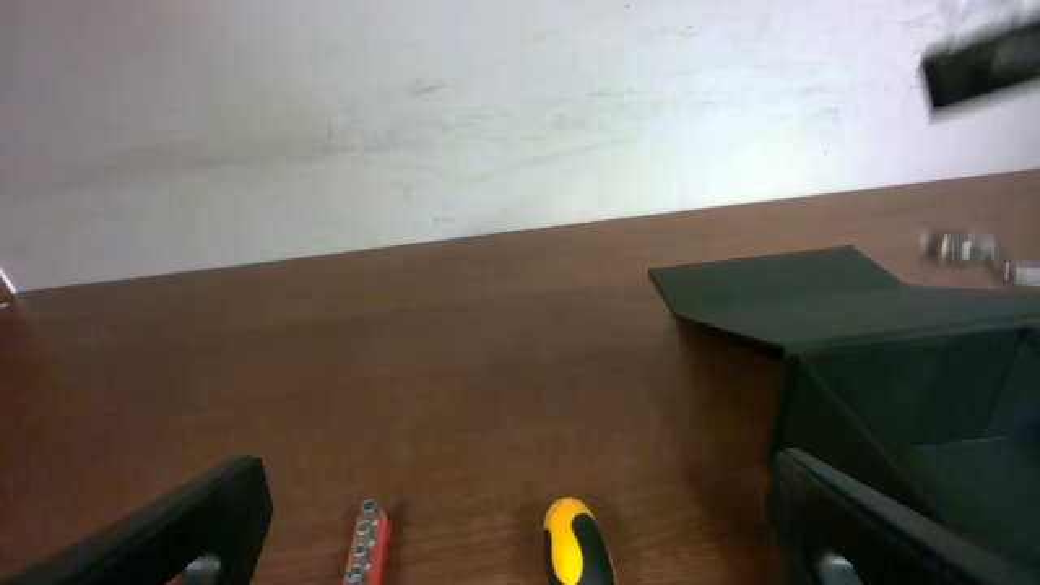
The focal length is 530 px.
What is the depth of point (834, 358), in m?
0.265
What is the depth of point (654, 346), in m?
0.414
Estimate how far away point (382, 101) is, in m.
0.558
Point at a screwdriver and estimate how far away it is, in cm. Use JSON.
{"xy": [579, 561], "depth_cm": 23.2}
